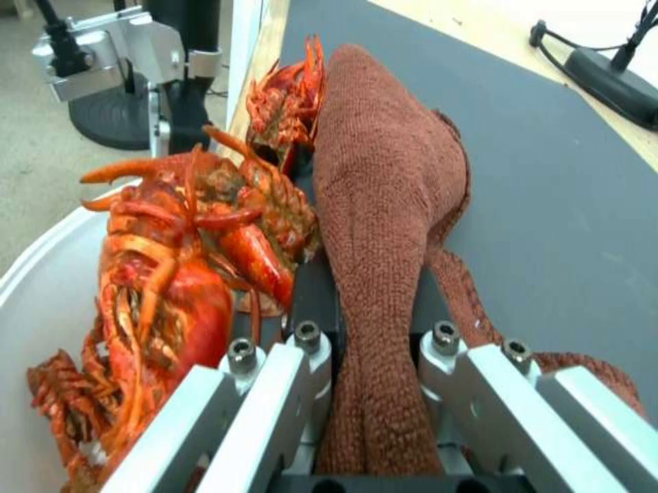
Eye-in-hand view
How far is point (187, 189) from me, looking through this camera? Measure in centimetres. 13.4 centimetres
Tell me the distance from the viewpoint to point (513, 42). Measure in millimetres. 510 millimetres
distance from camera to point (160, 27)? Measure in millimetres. 195 millimetres
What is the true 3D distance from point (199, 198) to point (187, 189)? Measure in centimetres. 0.6 centimetres
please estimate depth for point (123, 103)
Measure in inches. 51.4 inches
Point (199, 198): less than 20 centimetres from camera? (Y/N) Y
